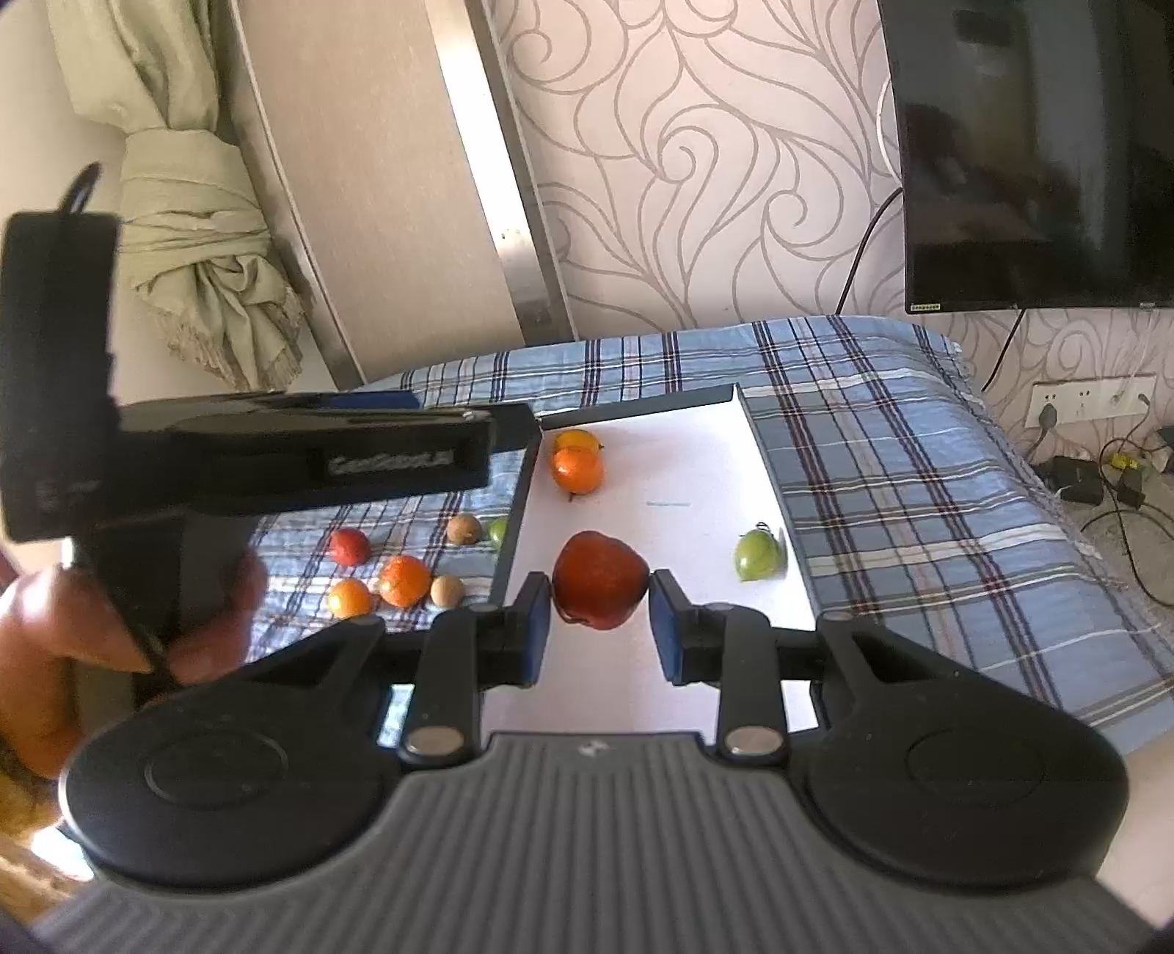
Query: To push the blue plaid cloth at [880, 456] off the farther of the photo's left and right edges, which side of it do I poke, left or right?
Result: right
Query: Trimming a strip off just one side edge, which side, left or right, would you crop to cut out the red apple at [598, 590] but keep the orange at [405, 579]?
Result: right
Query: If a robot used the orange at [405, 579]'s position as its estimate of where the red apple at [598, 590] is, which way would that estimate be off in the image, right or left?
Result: left
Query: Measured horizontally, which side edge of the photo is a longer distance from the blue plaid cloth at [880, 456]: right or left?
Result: left
